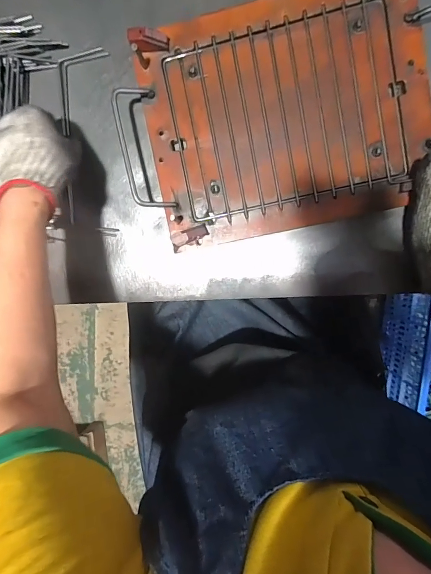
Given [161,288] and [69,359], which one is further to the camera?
[69,359]

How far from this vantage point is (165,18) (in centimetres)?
42.1

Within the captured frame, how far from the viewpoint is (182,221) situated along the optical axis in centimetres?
41.2

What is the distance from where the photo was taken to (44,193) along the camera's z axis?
32.4 cm

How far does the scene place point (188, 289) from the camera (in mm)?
432

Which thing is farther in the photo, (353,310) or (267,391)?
(353,310)

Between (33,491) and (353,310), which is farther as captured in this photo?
(353,310)

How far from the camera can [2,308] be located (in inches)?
11.17

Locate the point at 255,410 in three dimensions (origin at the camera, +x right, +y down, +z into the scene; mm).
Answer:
(35, 109, 295)

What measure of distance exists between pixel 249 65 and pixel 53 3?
0.825 feet

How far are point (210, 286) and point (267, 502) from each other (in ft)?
0.85

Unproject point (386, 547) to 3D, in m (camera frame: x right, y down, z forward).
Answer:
(0.100, 0.152, 0.190)

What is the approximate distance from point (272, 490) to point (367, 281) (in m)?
0.29

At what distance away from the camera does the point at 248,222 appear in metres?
0.41

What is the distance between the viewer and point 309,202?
1.293 feet

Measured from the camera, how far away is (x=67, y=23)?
430 millimetres

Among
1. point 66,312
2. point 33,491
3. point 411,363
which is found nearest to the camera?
point 33,491

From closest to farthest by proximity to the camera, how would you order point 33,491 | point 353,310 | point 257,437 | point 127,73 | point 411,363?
point 33,491 < point 257,437 < point 127,73 < point 353,310 < point 411,363

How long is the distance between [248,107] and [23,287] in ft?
0.99

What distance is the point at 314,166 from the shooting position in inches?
15.40

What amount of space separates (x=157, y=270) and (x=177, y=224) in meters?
0.07

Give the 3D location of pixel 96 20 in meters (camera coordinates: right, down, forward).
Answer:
(-0.141, -0.316, 0.428)

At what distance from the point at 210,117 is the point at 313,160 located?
12.8 cm
